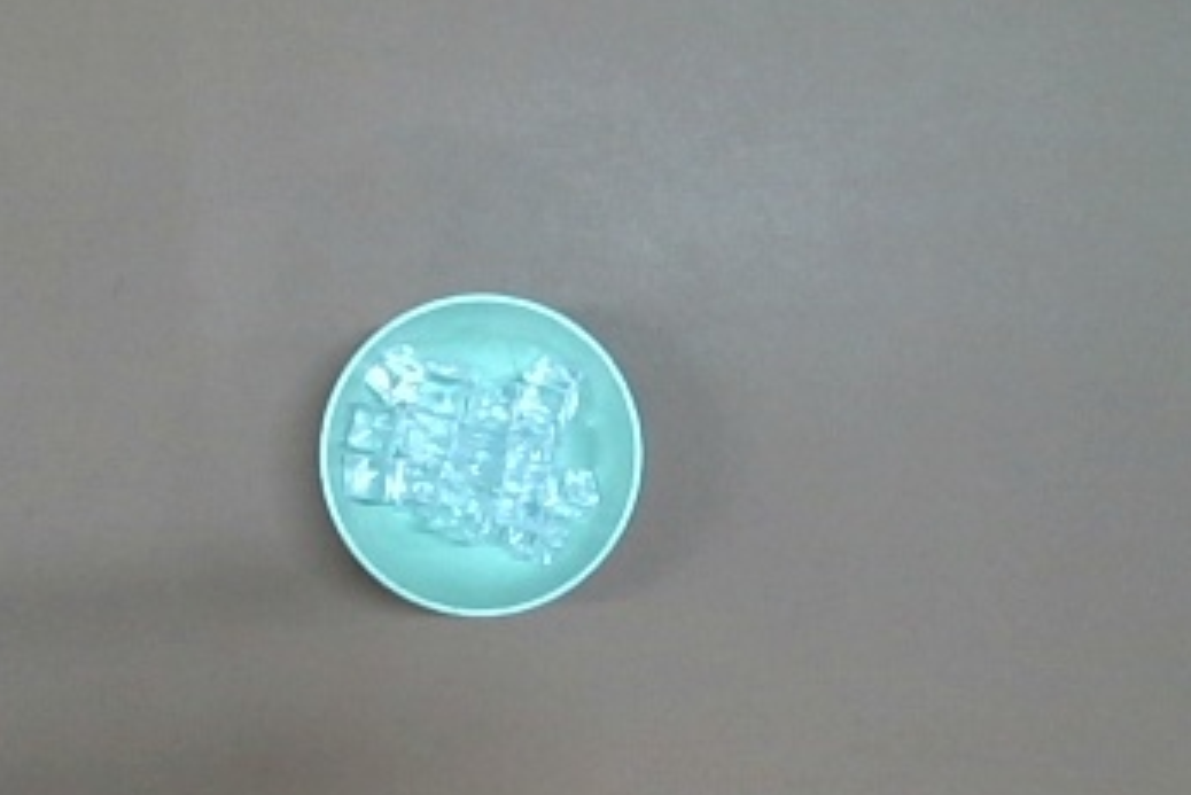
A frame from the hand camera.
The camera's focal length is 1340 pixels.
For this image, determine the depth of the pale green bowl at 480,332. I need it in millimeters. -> 581 millimeters or so.
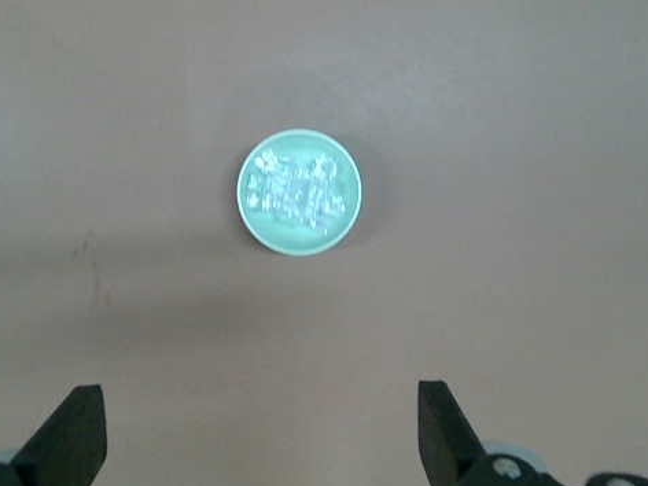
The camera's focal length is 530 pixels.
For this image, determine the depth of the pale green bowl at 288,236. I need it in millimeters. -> 601 millimeters or so.
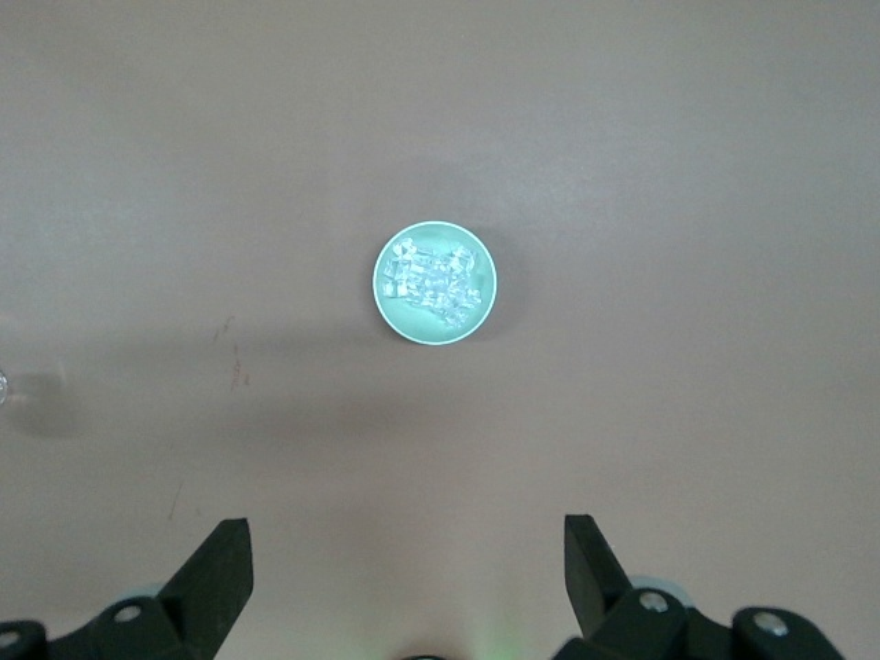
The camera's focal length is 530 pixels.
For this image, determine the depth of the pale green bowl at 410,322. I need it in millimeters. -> 608 millimeters or so.
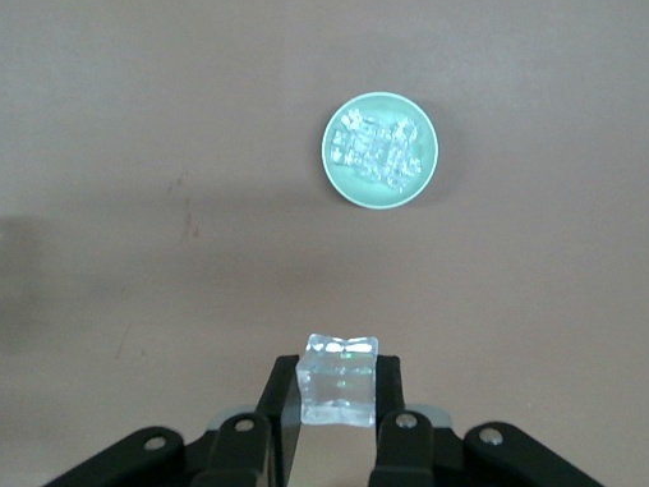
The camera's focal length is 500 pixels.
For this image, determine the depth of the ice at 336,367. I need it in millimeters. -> 151 millimeters or so.
